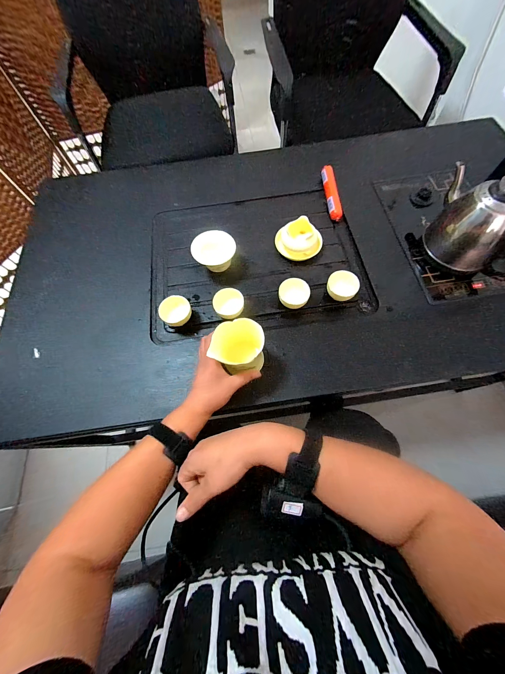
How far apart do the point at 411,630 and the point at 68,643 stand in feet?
0.854

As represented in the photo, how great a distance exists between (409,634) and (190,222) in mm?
712

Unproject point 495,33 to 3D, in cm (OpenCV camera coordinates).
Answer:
(75.3, -94.1, 77.9)

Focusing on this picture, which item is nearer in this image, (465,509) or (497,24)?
(465,509)

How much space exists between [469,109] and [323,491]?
4.479 ft

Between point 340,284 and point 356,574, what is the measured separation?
0.418m

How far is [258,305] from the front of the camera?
52.4cm

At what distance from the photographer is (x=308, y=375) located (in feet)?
1.537

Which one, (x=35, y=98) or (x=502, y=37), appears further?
(x=35, y=98)

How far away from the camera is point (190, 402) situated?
374 millimetres

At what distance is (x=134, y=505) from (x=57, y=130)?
1596 mm

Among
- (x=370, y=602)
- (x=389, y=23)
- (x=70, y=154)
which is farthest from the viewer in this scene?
(x=70, y=154)

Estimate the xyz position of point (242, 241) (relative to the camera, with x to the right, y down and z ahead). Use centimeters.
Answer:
(-2.3, -21.9, 57.8)

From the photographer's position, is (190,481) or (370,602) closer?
(370,602)

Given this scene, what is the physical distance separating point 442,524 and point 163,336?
19.18 inches

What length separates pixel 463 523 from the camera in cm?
23.1

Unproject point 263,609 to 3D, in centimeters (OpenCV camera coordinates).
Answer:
(0.9, 23.5, 21.7)

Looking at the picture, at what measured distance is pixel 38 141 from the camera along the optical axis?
1.040 metres

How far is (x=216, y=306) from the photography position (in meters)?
0.484

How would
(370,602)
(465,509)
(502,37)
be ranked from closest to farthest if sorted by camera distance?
1. (370,602)
2. (465,509)
3. (502,37)

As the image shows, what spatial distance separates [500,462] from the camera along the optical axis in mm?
948

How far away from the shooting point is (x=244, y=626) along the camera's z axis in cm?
20.3

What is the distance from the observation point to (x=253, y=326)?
39.3 cm
